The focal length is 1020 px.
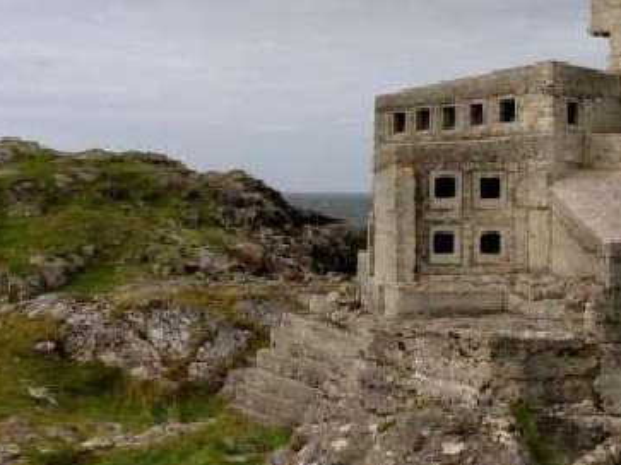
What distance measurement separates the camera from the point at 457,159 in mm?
28324

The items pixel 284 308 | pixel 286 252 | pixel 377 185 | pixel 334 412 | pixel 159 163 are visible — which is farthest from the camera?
pixel 159 163

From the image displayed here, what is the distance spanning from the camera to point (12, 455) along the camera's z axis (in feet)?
79.7

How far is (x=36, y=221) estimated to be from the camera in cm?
5843

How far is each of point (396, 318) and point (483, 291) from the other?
2457mm

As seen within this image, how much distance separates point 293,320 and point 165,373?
5.17 m

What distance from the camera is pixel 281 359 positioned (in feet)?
99.1

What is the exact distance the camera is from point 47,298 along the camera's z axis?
3746 centimetres

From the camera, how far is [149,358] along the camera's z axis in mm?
33773

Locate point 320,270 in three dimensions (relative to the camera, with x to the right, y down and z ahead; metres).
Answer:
(0.61, 2.26, 59.57)

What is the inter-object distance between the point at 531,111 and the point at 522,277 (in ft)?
15.2

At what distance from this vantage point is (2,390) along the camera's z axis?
100.0 feet

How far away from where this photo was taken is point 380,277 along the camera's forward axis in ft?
95.2

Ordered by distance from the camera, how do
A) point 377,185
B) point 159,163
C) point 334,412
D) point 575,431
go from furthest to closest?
point 159,163 > point 377,185 > point 334,412 > point 575,431

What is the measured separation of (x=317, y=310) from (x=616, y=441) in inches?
515

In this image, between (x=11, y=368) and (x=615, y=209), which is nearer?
(x=615, y=209)

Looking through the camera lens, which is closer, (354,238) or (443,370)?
(443,370)

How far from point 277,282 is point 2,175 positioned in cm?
2530

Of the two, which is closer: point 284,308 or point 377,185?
point 377,185

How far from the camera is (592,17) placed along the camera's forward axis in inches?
1180

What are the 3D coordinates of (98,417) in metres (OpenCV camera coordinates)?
(-6.24, 5.47, 30.22)

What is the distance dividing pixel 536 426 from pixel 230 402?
13.1 m

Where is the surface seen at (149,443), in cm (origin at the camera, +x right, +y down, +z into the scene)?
(-414, 545, 2635)
